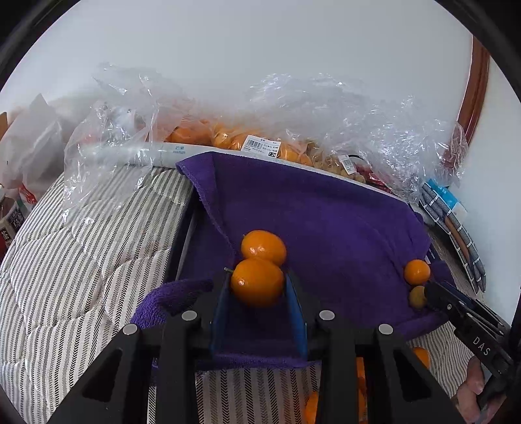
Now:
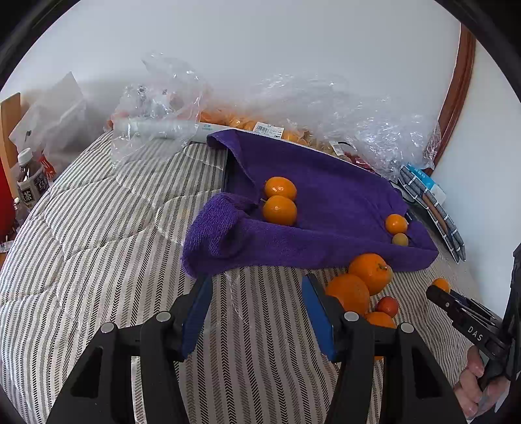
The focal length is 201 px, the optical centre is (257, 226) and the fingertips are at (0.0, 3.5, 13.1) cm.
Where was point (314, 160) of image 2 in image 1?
[317, 187]
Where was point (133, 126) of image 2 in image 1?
[92, 156]
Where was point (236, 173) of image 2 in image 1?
[206, 221]
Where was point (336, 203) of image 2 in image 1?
[345, 251]
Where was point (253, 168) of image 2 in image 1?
[233, 207]
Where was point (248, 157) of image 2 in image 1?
[228, 192]
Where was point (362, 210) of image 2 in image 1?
[377, 254]
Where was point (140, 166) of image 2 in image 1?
[98, 210]
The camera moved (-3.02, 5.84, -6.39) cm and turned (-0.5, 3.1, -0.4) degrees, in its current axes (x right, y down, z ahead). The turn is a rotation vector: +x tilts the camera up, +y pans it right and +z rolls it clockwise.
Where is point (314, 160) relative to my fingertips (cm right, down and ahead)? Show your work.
In image 1: (317, 187)
Lens distortion: too large to triangulate
Depth by eye ~ 32.2 cm
Right of the camera ~ 9.7 cm
Down from the camera ~ -11.3 cm
Offset = (right, down, depth) - fingertips = (9.7, -11.3, 32.2) - (0.0, 3.5, 13.1) = (9.7, -14.8, 19.1) cm
Between the fingers? no
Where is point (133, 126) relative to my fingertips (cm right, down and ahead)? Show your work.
In image 1: (92, 156)
Lens distortion: too large to triangulate
Depth by eye ~ 19.6 cm
Right of the camera ~ -15.7 cm
Down from the camera ~ -12.7 cm
Offset = (right, down, depth) - fingertips = (-15.7, -12.7, 19.6) - (0.0, 3.5, 13.1) = (-15.7, -16.2, 6.5) cm
Between the fingers? no
